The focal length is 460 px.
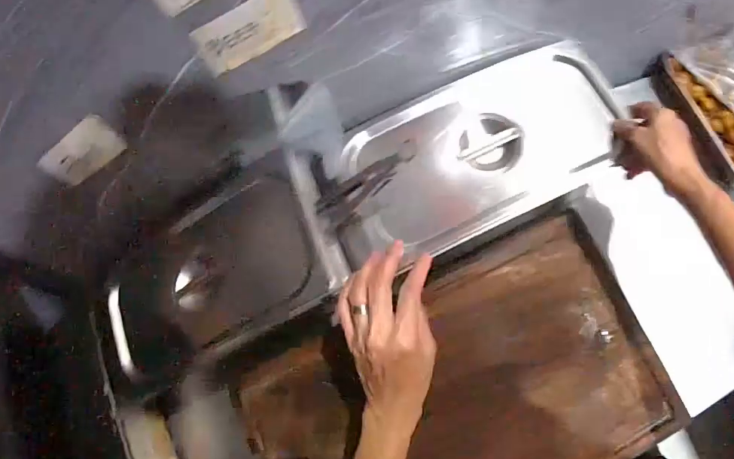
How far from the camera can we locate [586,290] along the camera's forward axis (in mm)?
489

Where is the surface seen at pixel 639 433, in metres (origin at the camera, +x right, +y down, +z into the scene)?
(0.294, 0.228, 0.411)

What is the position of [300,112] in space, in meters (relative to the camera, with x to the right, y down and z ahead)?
(-0.072, -0.119, 0.465)

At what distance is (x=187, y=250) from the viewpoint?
0.497 metres

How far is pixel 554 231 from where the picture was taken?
0.534 m

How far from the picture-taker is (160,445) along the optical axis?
552mm

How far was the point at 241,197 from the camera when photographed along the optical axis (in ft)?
1.589

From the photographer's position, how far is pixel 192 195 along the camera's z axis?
500 mm

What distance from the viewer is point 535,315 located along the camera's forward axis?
1.666 feet

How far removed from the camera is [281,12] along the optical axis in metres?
0.348

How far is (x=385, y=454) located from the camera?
1.209 ft
